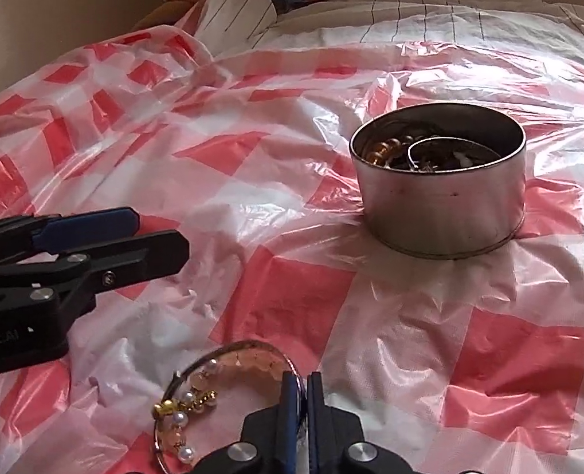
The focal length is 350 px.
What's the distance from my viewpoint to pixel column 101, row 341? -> 16.3 centimeters.
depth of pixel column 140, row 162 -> 26.9 centimeters.
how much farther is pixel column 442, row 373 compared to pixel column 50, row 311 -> 4.3 centimeters.
